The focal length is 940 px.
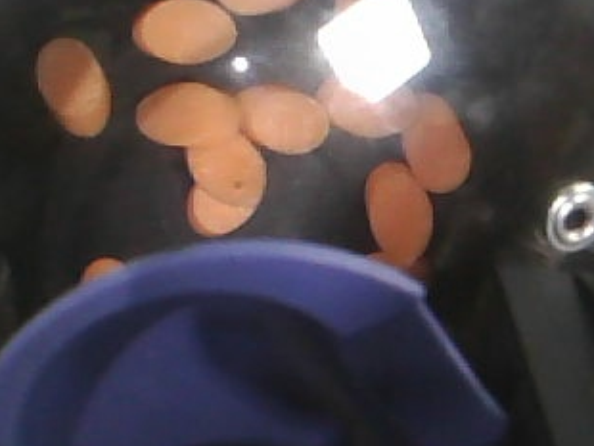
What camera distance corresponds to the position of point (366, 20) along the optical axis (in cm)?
24.2

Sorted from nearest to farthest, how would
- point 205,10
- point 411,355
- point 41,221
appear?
point 411,355 → point 205,10 → point 41,221

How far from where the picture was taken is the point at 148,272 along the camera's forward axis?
0.334ft

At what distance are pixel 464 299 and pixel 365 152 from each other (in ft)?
0.149

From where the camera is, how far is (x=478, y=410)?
3.96 inches

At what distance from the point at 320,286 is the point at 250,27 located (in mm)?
136

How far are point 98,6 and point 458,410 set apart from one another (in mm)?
160

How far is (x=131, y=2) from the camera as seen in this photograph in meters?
0.227

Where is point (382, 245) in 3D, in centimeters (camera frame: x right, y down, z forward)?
(2.2, 0.6, 24.8)

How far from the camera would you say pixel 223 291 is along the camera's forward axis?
0.105m

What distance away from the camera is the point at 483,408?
0.100 metres

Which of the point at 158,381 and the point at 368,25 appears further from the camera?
the point at 368,25

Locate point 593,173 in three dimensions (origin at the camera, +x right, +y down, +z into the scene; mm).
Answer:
(75, -13, 245)

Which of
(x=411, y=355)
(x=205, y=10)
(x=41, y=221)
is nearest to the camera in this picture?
(x=411, y=355)

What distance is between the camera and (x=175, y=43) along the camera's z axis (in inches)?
8.91

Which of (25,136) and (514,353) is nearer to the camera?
(514,353)

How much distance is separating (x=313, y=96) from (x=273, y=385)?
5.29 inches

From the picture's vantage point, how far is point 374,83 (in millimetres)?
240

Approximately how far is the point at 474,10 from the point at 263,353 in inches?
6.48

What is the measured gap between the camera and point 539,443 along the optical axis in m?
0.095

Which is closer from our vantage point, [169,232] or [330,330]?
[330,330]

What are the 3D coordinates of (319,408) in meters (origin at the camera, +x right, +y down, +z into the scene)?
(0.002, 0.021, 0.110)

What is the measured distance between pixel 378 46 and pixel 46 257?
10.1cm
